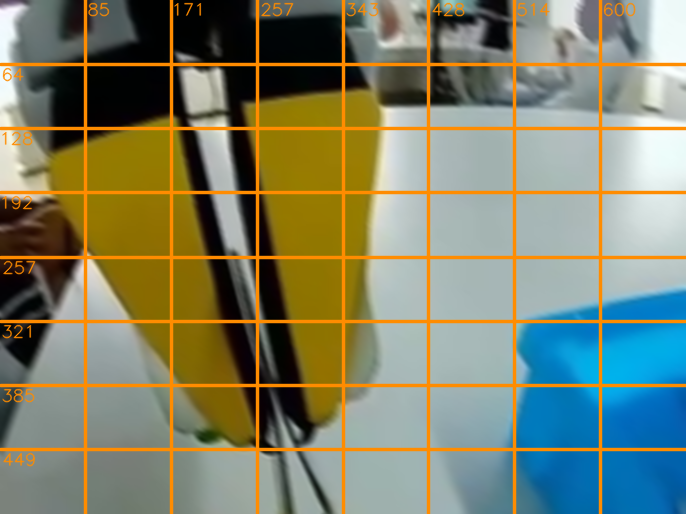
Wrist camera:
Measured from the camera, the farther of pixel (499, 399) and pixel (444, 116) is pixel (444, 116).
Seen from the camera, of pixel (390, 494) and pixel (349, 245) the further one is pixel (390, 494).
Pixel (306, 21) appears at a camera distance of 0.079 m.
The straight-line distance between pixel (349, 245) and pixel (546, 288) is 0.237 m.
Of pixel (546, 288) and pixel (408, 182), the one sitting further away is pixel (408, 182).
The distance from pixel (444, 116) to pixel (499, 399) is 0.552 m.
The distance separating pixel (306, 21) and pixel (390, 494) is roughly 0.148 m.
